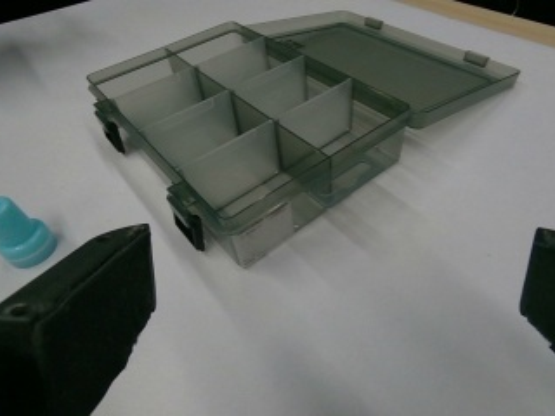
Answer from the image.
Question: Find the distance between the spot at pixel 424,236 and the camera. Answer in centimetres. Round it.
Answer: about 20 cm

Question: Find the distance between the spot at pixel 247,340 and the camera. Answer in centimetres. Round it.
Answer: about 17 cm

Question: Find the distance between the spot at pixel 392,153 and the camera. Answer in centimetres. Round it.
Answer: about 23 cm

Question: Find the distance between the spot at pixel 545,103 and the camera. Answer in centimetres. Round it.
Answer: about 27 cm

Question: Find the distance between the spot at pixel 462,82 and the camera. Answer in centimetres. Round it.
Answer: about 29 cm

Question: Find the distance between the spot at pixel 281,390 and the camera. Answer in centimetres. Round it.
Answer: about 16 cm

